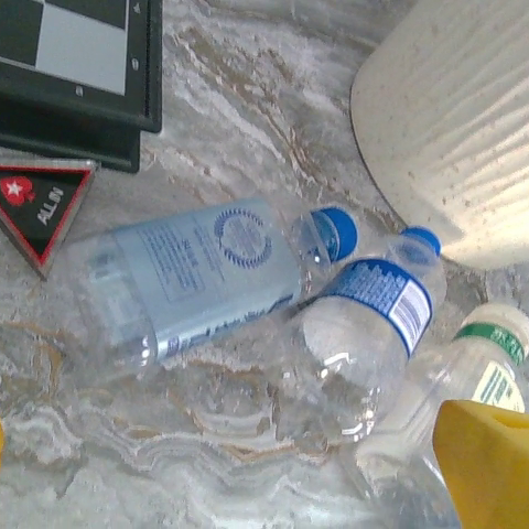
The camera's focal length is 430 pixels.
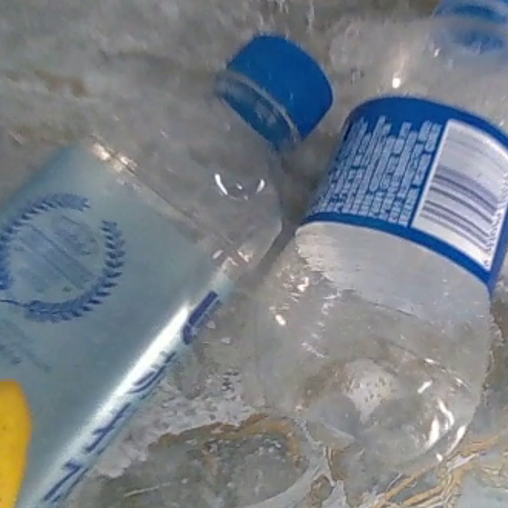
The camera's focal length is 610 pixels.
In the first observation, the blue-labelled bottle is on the left.
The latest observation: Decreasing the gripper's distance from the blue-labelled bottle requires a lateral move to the left.
